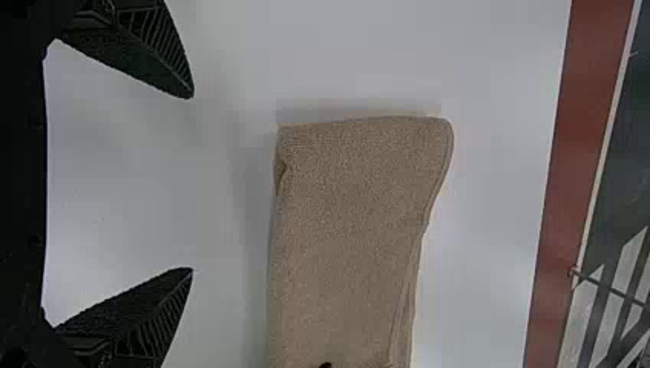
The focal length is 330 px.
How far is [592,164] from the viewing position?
2619 mm

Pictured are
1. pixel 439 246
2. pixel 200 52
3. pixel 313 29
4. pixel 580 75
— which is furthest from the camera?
pixel 580 75

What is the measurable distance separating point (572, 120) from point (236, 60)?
2.70m

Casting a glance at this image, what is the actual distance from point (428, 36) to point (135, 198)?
28.0cm

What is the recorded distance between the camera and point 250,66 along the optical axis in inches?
9.23

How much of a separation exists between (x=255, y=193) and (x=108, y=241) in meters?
0.10

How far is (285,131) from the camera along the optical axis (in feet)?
0.83

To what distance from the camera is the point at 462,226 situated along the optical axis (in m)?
0.43

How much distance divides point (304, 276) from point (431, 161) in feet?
0.53

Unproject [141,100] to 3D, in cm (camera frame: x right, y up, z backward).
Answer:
(-11.5, 5.2, -20.7)

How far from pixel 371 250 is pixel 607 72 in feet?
9.37

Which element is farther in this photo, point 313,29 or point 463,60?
point 463,60

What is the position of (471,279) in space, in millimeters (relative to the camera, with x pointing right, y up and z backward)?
(214, -142, -484)

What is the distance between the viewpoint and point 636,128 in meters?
2.79

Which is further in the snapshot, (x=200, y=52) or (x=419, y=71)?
(x=419, y=71)

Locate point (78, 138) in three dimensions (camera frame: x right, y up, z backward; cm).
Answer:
(-14.7, 2.6, -19.6)

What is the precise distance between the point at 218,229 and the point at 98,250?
0.260ft

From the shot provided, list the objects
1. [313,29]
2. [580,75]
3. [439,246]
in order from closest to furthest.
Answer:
[313,29] < [439,246] < [580,75]

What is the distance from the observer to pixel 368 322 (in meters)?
0.36

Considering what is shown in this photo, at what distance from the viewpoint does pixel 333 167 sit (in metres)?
0.27

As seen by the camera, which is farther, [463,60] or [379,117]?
[463,60]

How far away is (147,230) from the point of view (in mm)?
233

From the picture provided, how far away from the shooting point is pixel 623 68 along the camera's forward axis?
93.64 inches
